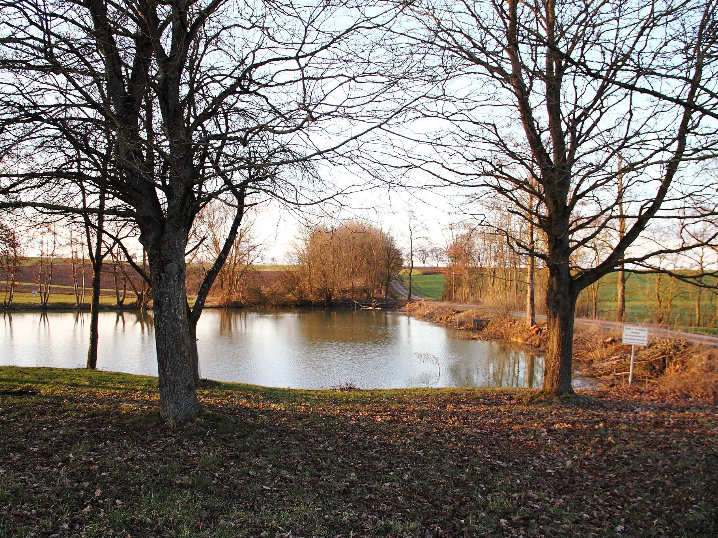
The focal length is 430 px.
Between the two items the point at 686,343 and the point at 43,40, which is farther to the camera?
the point at 686,343

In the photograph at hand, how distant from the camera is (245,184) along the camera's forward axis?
5134 mm

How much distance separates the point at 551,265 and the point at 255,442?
5466 mm

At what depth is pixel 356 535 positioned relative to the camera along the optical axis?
331cm

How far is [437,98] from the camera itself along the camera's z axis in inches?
191

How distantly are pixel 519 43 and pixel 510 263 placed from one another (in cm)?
2483

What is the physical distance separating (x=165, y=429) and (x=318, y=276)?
3314 centimetres

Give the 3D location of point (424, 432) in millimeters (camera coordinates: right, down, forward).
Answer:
(859, 2162, 5778)

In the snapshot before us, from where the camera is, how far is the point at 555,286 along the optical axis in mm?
7603

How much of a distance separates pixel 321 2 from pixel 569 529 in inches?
203

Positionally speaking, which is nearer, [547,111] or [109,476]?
[109,476]

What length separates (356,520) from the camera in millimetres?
3533

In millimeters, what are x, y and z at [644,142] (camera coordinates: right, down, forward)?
(3186, -1419, 4949)

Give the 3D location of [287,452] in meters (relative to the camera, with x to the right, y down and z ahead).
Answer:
(-0.80, 2.04, 4.81)

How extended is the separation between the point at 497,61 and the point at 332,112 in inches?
102

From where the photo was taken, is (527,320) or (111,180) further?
(527,320)

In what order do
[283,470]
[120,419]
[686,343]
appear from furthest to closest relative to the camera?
1. [686,343]
2. [120,419]
3. [283,470]

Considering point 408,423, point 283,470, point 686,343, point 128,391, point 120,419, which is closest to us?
point 283,470

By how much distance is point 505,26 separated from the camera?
5.32 meters

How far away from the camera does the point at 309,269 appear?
38056mm

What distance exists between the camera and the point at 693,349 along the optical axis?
37.8 ft

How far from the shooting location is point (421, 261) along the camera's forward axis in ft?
151

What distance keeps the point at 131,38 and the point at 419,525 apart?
5.60m
